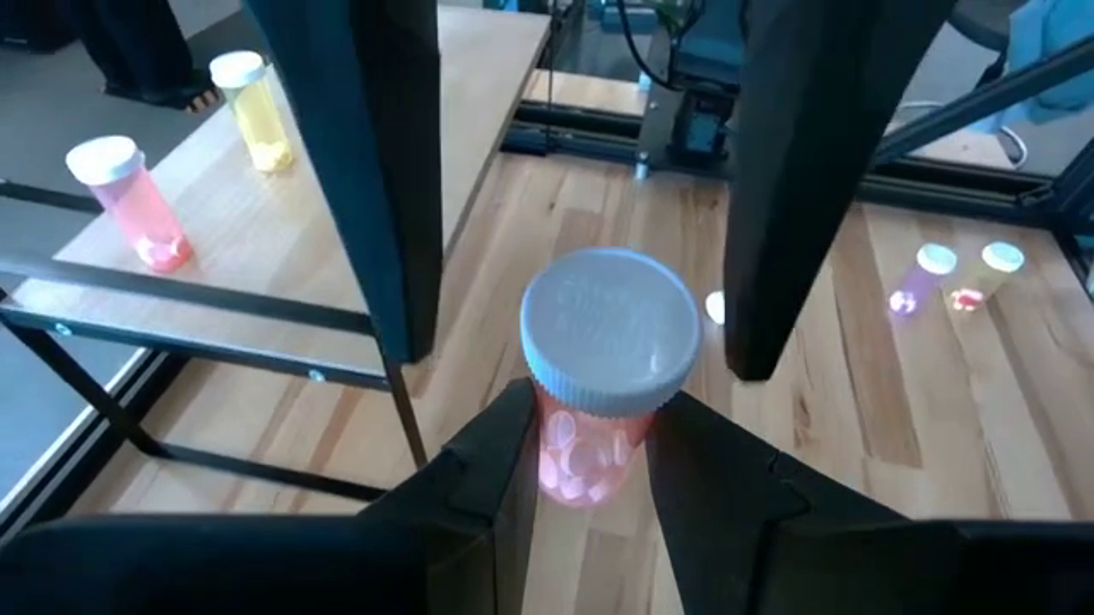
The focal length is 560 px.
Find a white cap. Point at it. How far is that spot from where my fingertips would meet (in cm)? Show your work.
Where the fingertips would meet: pixel (601, 408), depth ≈ 11.0 cm
White cap: pixel (609, 313), depth ≈ 8.1 cm
Forward = object depth - fingertip depth = 8.1 - 11.0 = -2.9 cm
Right of the fingertips ≈ -0.1 cm
Down from the fingertips ≈ -1.9 cm
Total distance = √(forward² + right² + down²) = √((-2.9)² + (-0.1)² + (-1.9)²) = 3.5 cm
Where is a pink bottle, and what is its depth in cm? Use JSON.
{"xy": [105, 161], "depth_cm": 24.0}
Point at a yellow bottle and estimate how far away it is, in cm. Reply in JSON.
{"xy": [236, 69], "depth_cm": 29.8}
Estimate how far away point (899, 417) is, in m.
0.406
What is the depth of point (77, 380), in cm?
31.2
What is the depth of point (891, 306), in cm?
47.8
